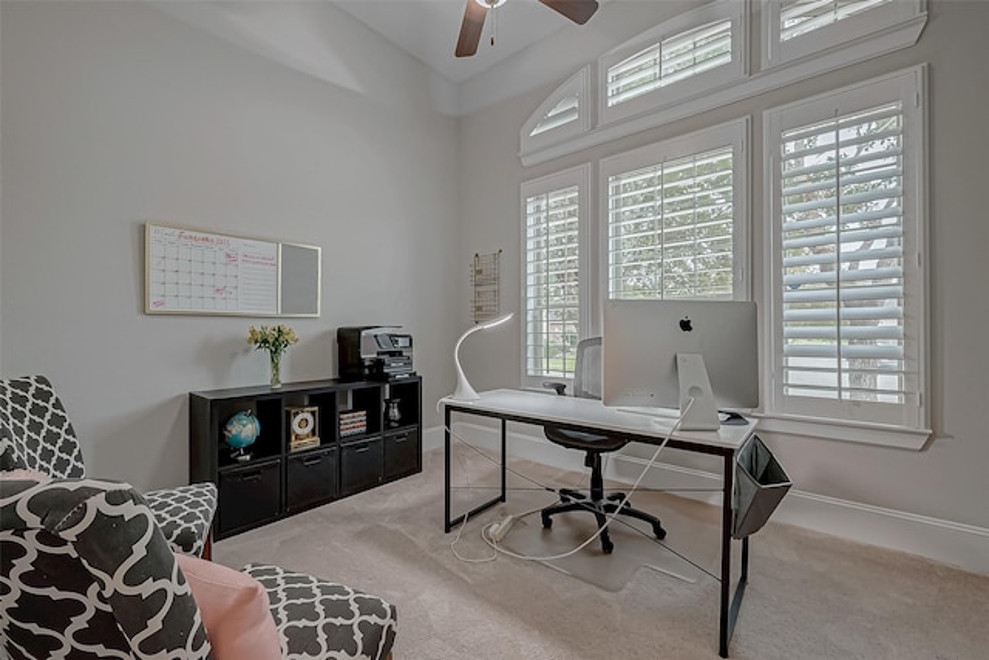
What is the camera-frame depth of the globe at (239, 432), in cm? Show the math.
Opposite edges: (241, 411), (241, 460)
True span parallel to the image plane ≈ 28.8 cm
Span in pixels = 460 - 411 = 49 px
Focal length ≈ 430 px
Depth = focal length · true span / span in pixels = 430 · 28.8 / 49 = 252.7 cm
